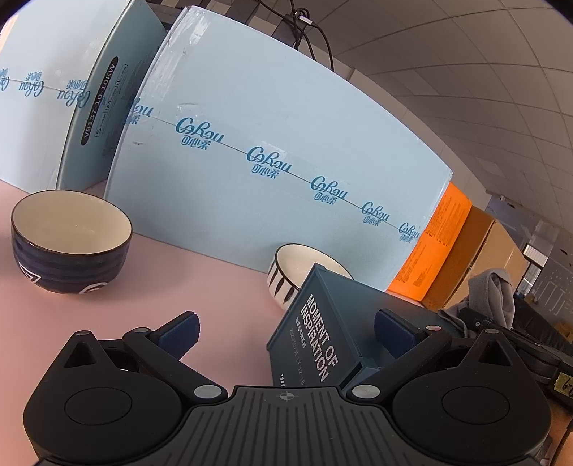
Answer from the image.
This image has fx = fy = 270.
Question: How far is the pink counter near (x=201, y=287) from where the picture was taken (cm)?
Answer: 27.9 cm

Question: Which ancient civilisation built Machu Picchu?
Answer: The Inca built Machu Picchu.

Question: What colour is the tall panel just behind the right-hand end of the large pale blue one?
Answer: It is orange.

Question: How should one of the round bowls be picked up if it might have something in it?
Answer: Keep it level and grip the rim gently.

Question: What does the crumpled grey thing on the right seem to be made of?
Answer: It seems to be made of soft fabric.

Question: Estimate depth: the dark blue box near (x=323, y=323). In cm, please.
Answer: 16.5 cm

